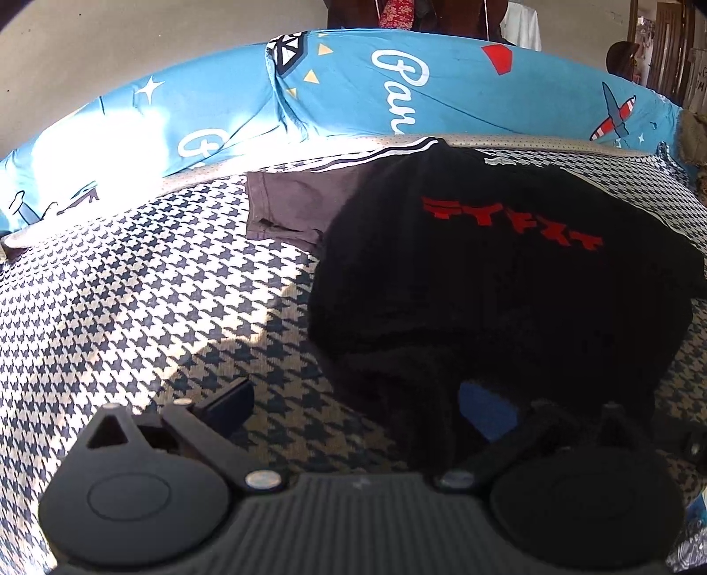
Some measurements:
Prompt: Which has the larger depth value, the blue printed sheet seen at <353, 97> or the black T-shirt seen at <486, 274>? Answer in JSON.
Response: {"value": "blue printed sheet"}

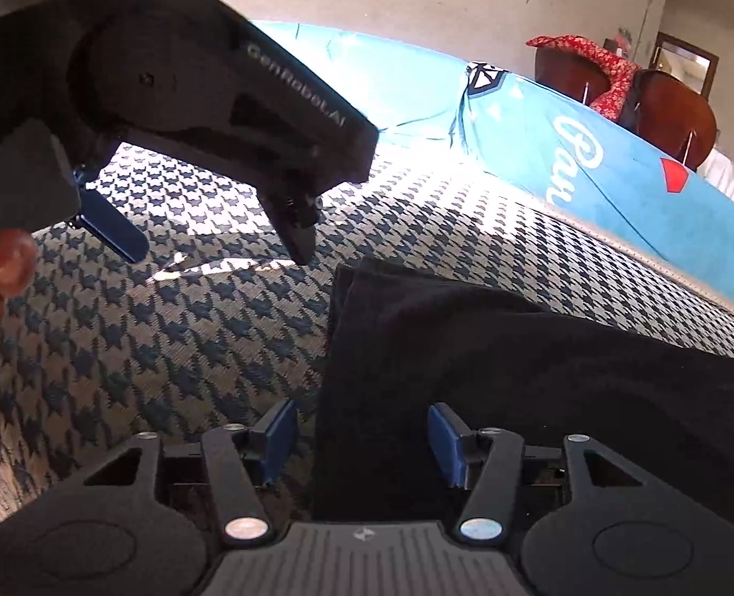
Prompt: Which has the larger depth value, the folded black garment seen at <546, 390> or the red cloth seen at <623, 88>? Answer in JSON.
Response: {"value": "red cloth"}

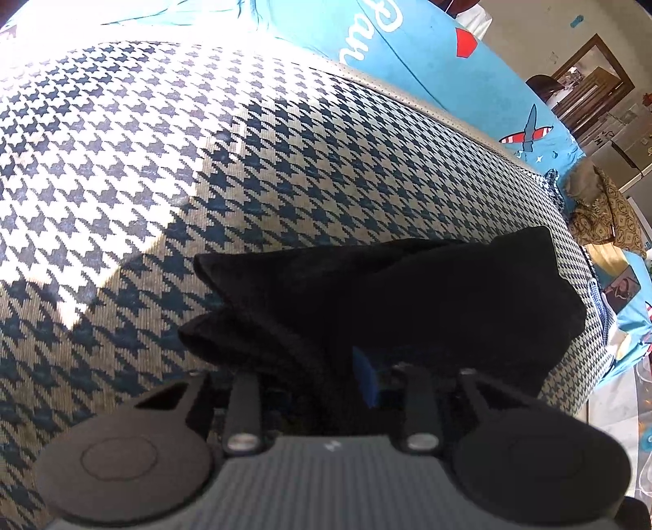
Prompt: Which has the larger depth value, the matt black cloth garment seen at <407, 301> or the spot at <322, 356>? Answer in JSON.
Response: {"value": "matt black cloth garment seen at <407, 301>"}

